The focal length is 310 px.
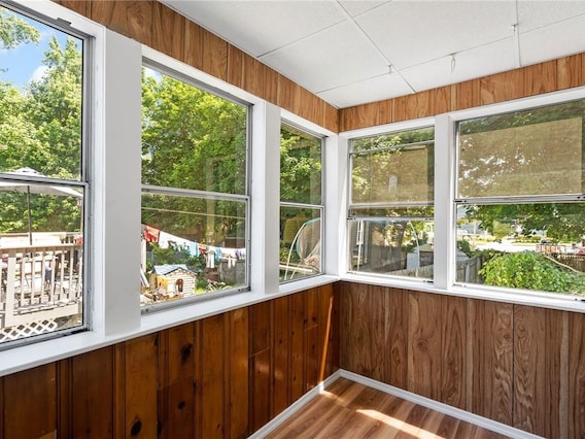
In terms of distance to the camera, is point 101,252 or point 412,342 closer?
point 101,252

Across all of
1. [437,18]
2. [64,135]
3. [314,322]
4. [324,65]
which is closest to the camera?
[64,135]

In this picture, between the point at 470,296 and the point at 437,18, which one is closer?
the point at 437,18

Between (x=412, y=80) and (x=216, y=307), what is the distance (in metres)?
2.39

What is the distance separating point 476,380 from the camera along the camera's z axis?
2509 mm

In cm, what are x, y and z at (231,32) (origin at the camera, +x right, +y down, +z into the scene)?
(-40, -121, 202)

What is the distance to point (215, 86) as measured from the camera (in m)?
2.17

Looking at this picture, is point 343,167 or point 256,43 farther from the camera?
point 343,167

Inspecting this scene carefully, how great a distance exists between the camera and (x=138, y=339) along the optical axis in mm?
1632

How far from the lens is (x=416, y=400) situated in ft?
9.09

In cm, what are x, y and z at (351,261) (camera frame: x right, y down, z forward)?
(66, 46, 343)

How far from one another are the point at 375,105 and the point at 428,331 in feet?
7.21

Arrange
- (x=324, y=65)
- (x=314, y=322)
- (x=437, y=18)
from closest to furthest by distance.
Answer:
(x=437, y=18) → (x=324, y=65) → (x=314, y=322)

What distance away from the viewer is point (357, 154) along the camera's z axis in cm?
339

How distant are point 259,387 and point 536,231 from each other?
247 centimetres

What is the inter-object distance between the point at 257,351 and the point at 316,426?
31.9 inches

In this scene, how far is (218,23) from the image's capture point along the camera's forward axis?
1933 mm

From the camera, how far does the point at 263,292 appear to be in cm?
242

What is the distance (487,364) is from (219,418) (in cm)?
209

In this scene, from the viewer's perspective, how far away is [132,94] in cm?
166

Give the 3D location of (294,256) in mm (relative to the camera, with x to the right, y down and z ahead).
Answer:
(17, 350, 2967)

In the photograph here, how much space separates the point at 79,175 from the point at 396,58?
7.20 ft

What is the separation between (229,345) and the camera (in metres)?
2.09
